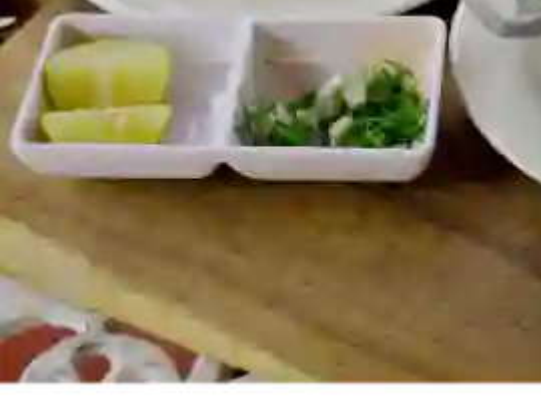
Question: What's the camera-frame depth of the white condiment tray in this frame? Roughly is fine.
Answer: 104 cm

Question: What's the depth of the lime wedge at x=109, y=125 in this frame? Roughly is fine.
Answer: 102 cm

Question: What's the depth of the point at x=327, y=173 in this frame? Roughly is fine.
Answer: 100 cm

